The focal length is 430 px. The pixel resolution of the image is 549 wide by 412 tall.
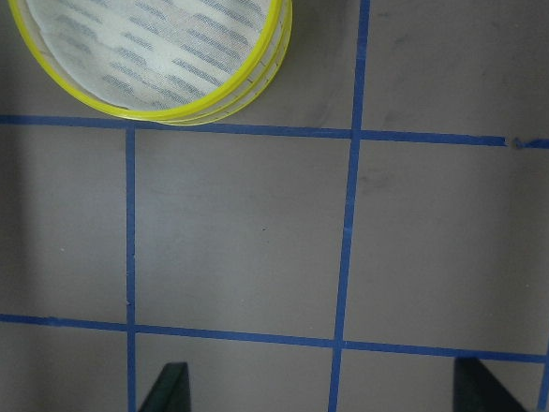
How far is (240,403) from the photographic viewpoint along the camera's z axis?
522mm

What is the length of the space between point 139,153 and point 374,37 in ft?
0.909

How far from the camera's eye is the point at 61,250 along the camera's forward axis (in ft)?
1.674

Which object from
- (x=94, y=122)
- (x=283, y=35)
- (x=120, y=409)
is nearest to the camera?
(x=283, y=35)

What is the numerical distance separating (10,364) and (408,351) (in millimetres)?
483

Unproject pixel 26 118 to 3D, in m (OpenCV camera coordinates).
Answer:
(-0.274, -0.097, 0.487)

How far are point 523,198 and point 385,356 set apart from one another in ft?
0.754

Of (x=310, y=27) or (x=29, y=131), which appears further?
(x=29, y=131)

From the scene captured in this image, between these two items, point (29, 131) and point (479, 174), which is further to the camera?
point (29, 131)

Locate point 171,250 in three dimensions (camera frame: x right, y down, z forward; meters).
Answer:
(-0.116, 0.051, 0.497)

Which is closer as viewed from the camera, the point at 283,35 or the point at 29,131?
the point at 283,35

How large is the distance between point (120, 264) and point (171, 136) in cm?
16.1

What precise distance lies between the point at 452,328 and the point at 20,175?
20.41 inches

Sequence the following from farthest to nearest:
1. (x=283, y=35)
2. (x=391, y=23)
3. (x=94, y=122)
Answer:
(x=94, y=122) > (x=391, y=23) > (x=283, y=35)

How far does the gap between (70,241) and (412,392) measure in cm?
43.4

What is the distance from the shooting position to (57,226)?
1.659ft

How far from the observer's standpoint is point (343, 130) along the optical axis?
45.4 centimetres

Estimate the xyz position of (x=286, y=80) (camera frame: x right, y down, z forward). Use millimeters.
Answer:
(12, -131, 450)

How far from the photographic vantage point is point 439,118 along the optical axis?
0.441m

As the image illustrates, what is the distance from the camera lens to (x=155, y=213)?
49.1 centimetres

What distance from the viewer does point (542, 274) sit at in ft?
1.507

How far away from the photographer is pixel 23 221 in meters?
0.509

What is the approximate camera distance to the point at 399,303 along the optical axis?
18.94 inches
